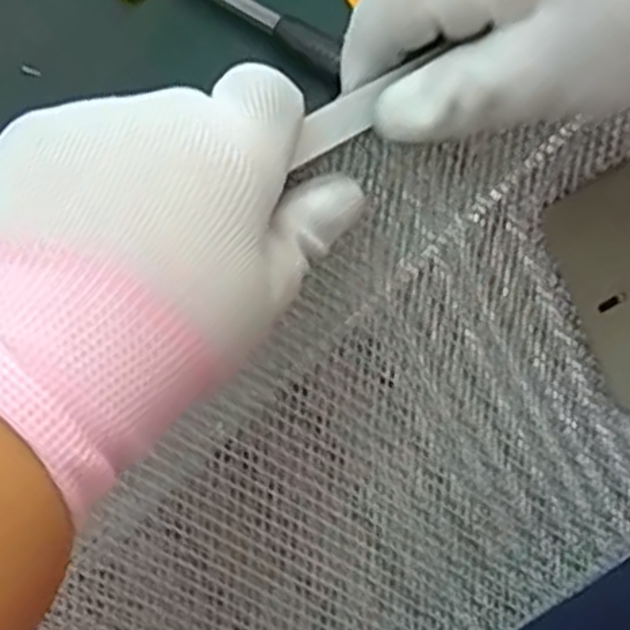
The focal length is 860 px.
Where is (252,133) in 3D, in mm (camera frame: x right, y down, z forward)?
(-17, -48, 231)

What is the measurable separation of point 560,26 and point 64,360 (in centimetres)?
15.4

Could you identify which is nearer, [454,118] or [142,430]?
[142,430]

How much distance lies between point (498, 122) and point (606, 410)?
0.420 ft

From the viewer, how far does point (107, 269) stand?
19.9 cm

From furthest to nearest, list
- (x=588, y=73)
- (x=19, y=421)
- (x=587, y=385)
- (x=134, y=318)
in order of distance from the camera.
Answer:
(x=587, y=385), (x=588, y=73), (x=134, y=318), (x=19, y=421)

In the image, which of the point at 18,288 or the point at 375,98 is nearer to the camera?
the point at 18,288

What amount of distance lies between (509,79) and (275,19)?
0.892 feet

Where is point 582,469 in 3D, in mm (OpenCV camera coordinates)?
(100, 59, 327)

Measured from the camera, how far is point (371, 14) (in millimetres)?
256

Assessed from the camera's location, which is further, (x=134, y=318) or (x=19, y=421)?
(x=134, y=318)

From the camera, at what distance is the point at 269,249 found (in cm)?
24.2

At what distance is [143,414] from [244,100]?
9.1 cm

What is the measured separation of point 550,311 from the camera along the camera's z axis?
1.034ft

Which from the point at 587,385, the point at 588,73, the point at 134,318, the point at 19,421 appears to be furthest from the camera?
the point at 587,385

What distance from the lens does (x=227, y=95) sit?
238mm

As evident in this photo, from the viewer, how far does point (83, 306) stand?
0.634ft

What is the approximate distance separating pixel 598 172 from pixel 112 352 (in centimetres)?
18.9

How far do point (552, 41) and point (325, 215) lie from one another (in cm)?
7.5

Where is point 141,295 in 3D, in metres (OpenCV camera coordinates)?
(-0.041, -0.004, 0.201)

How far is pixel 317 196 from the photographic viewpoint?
9.92 inches

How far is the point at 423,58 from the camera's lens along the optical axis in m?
0.257

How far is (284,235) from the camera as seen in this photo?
245mm
